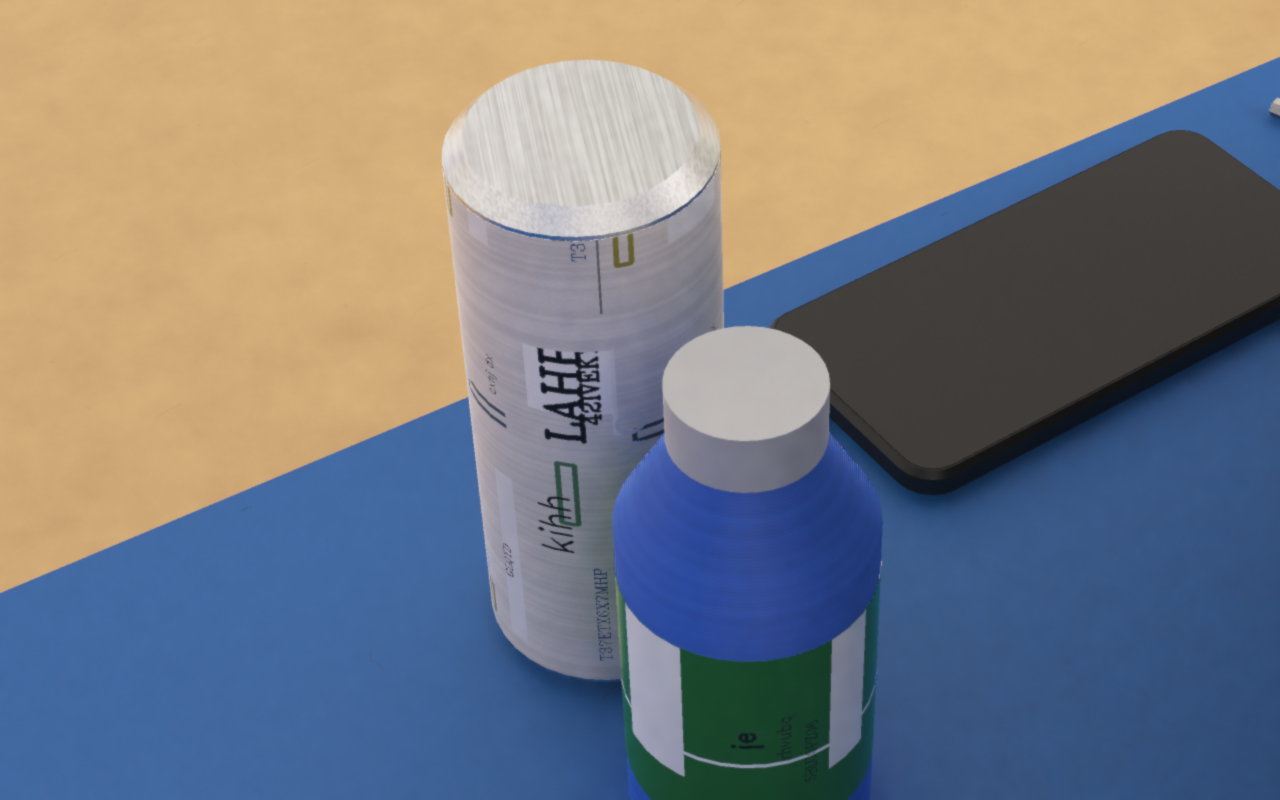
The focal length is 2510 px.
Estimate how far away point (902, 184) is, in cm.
166.2
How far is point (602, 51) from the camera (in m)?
1.783
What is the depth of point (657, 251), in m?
0.465
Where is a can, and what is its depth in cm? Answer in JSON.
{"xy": [575, 323], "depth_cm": 47.2}
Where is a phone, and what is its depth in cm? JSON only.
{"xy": [1048, 310], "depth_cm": 62.0}
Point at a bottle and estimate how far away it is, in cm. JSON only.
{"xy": [748, 584], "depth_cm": 45.3}
